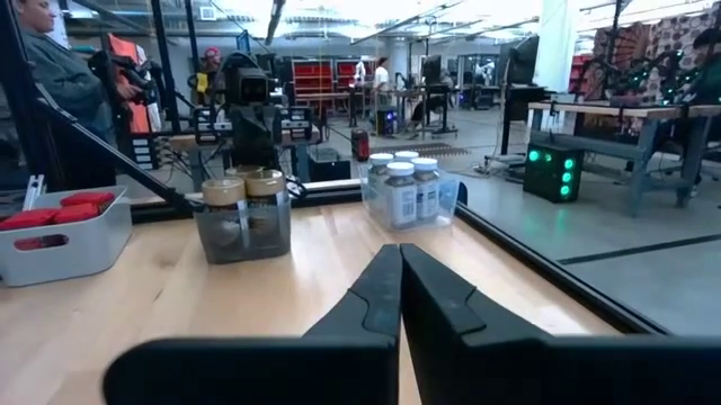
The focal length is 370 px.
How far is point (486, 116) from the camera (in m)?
5.200
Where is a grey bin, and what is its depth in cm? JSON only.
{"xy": [98, 235], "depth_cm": 51.2}
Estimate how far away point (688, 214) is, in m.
2.984
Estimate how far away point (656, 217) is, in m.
2.933
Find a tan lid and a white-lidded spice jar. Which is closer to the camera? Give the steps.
Tan lid: pixel (223, 191), depth: about 50.1 cm
White-lidded spice jar: pixel (426, 176), depth: about 62.2 cm
Compare the depths: 50.1 < 62.2
Answer: tan lid
